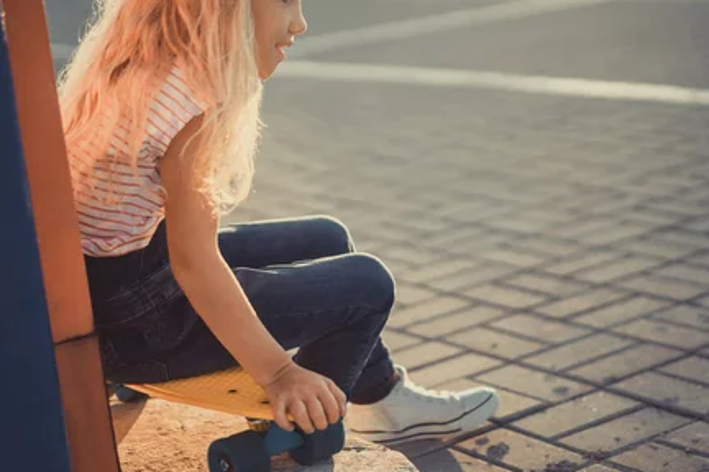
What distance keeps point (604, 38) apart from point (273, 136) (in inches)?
103

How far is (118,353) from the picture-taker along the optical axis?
9.28 ft

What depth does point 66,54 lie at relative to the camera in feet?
33.4

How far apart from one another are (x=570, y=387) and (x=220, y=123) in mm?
1504

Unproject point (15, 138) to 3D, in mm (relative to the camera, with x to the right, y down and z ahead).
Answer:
(-552, -159, 2300)

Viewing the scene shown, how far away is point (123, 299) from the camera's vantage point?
275 centimetres

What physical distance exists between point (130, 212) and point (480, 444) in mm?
1161

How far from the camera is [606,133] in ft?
21.1

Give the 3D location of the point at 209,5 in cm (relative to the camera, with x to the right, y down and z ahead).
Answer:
(-27, -43, 260)

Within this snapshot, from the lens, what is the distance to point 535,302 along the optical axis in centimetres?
436

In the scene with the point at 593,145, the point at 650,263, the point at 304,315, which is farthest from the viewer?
the point at 593,145

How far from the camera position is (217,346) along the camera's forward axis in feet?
9.20

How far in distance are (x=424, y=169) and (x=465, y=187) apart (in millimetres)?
413

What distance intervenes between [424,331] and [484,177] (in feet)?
5.99

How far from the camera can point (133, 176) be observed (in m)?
2.64

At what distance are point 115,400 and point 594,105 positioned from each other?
416 cm

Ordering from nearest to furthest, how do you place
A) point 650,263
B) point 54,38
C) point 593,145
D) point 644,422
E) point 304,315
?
point 304,315 → point 644,422 → point 650,263 → point 593,145 → point 54,38

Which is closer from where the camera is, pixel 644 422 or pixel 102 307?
pixel 102 307

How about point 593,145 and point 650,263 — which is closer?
point 650,263

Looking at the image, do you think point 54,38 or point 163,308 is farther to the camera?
point 54,38

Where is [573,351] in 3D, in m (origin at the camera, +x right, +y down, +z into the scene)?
(0.61, 0.32, 3.92)

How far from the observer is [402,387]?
338 cm

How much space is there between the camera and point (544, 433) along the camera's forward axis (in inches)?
135
